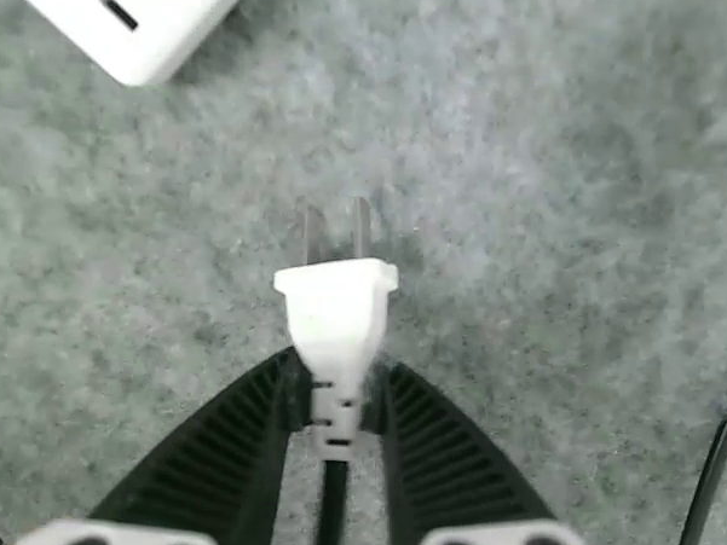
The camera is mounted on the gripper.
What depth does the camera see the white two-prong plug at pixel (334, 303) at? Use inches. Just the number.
4.6

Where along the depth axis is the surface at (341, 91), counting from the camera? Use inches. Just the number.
4.6

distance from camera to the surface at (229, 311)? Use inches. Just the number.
5.1

